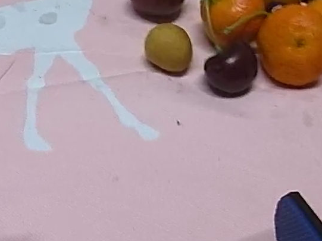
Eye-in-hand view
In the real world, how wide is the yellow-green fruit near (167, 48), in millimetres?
28 mm

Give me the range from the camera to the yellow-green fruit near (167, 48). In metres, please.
0.193 m

